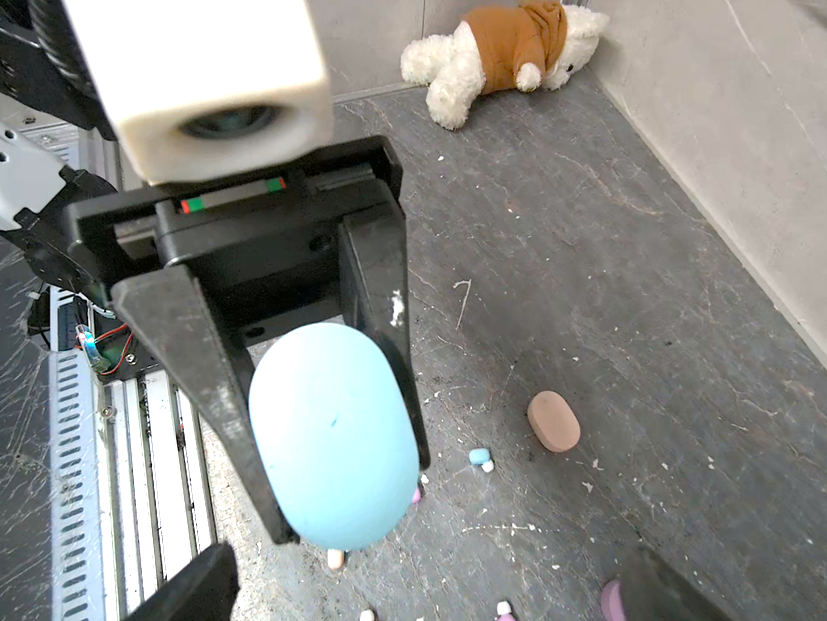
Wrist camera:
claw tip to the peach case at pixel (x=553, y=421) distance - 351mm
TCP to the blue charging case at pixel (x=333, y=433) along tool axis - 24mm
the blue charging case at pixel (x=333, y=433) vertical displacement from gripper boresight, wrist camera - up: 16mm
